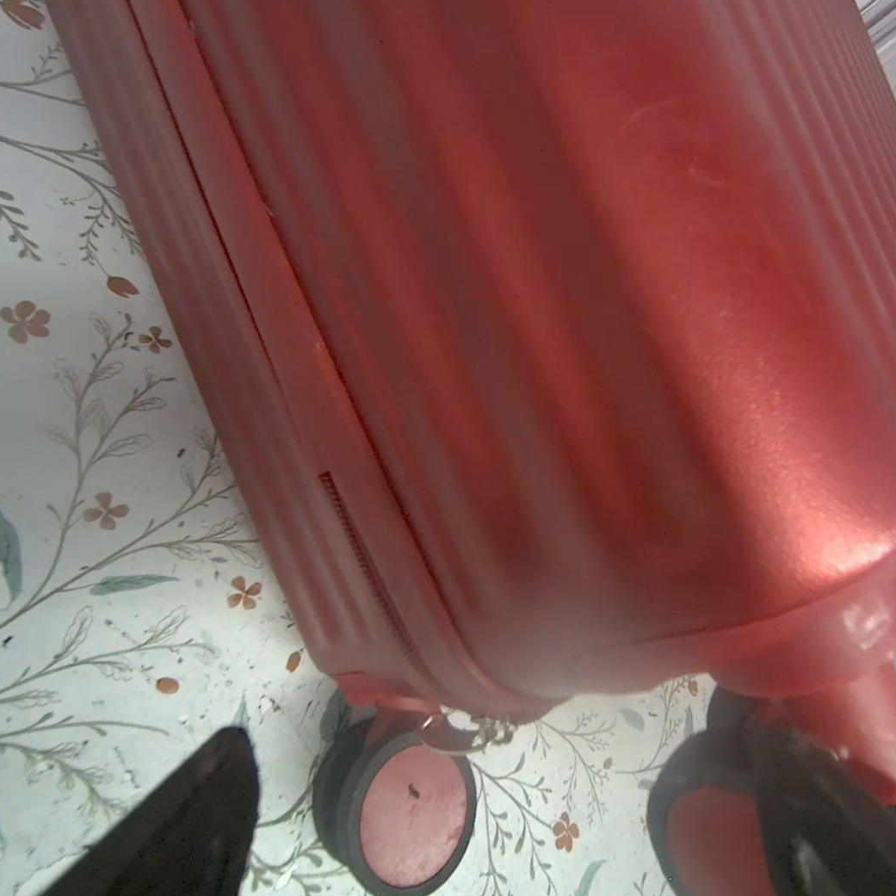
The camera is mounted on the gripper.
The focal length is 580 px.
How big is the wheel at (x=392, y=791) along its longest side?
a: 6.6 centimetres b: 3.2 centimetres
a: 6.6 centimetres
